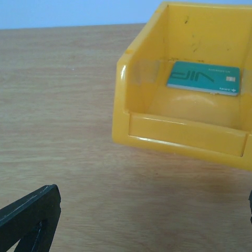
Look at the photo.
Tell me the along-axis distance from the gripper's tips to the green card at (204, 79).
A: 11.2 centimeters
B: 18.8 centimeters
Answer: B
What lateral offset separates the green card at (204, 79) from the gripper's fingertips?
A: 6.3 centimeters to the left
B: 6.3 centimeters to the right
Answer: B
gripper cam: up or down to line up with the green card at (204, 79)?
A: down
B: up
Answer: B
